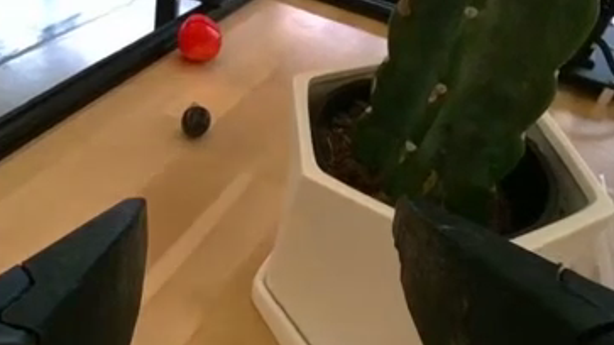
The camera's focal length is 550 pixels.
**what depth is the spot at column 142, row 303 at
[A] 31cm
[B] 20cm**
[A] 31cm

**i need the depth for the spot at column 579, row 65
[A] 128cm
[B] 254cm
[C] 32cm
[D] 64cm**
[D] 64cm

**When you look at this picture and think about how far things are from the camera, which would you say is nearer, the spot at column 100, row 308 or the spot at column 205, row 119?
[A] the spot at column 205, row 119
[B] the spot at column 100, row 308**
[B] the spot at column 100, row 308

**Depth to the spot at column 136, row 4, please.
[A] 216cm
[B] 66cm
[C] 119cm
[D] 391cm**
[A] 216cm

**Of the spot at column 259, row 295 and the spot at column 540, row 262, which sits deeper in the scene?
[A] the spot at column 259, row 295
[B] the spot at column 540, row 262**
[A] the spot at column 259, row 295

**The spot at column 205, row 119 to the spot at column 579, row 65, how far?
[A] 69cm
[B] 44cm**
[B] 44cm

